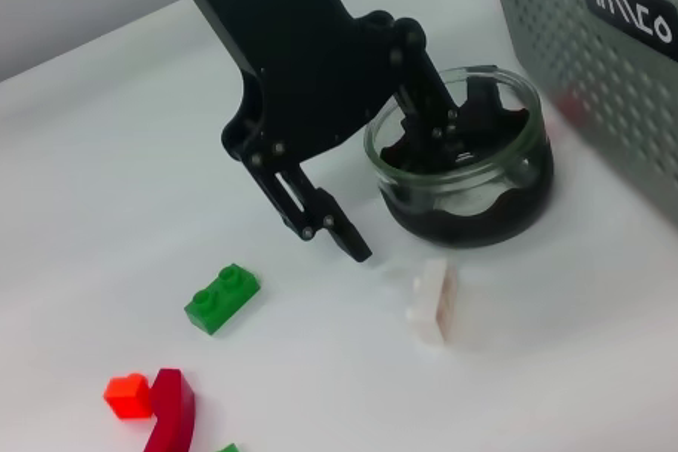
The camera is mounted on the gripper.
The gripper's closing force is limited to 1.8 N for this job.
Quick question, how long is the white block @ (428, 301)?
about 35 millimeters
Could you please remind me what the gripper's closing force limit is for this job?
The gripper's closing force limit is 1.8 N.
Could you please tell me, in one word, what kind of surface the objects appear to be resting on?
Tabletop
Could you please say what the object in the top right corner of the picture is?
It is a grey perforated container that looks like a plastic basket, with a black label on it.
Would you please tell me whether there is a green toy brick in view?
Yes, there is.
